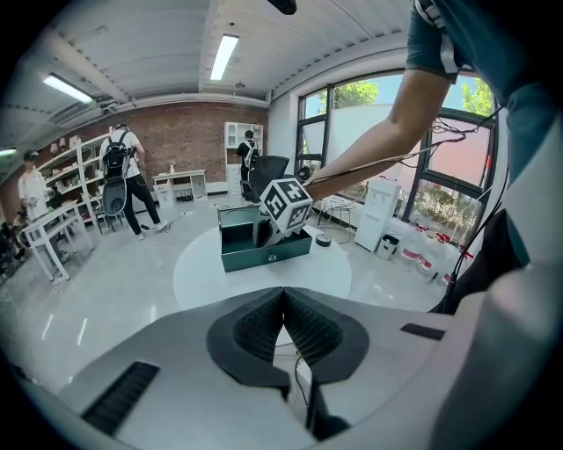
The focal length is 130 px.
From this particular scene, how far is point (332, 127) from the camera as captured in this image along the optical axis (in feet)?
8.004

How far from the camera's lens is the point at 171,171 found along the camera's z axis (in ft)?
9.307

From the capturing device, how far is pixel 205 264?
324mm

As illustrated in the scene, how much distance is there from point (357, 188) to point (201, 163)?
4062 mm

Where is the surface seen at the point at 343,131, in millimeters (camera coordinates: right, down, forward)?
(1266, -1848, 2269)

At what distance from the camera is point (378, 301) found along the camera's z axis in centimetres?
96.9

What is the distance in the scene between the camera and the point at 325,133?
253.9 centimetres

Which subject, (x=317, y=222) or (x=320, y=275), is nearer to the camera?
(x=320, y=275)

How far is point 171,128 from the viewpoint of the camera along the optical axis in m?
2.492

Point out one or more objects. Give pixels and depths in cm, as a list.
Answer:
- box (265, 254): 33.8 cm

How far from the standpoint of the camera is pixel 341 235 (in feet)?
6.674

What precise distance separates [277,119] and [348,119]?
2097mm

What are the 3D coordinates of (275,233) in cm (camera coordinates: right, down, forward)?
(-1.4, 2.8, 31.0)

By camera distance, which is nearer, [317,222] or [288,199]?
[288,199]

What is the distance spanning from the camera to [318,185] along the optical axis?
28.7 centimetres

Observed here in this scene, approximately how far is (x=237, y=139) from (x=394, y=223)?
162.09 inches

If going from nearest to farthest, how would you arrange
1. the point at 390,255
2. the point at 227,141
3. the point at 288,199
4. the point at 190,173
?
the point at 288,199 < the point at 390,255 < the point at 190,173 < the point at 227,141

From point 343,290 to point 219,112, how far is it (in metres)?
4.610
